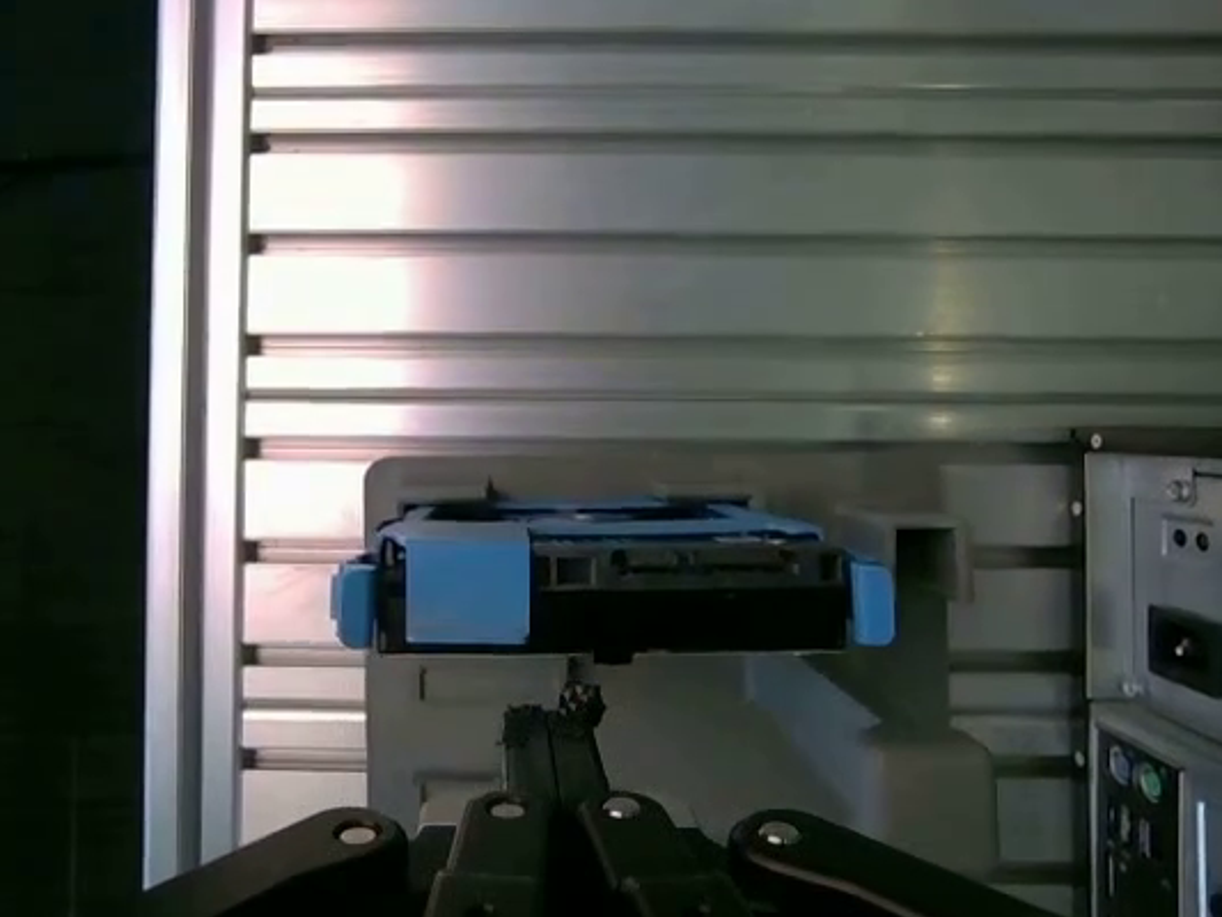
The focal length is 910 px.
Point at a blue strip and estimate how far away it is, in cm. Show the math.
Pixel: (872, 588)
Edges: (873, 562), (873, 645)
Size in pixels = 645 − 562 = 83 px
Physical size ≈ 1.7 cm
Depth = focal length × physical size / size in pixels = 910 × 1.7 / 83 = 18.6 cm
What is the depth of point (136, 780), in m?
1.156
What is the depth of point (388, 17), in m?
0.356
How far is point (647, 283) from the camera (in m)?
0.350
